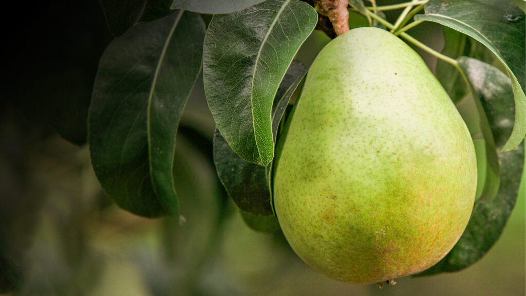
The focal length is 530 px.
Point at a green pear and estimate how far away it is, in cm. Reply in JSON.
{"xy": [372, 164], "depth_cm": 16.4}
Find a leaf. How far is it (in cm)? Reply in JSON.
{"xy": [144, 110], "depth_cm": 22.6}
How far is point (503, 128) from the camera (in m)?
0.221
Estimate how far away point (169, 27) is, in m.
0.231
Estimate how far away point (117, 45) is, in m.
0.228
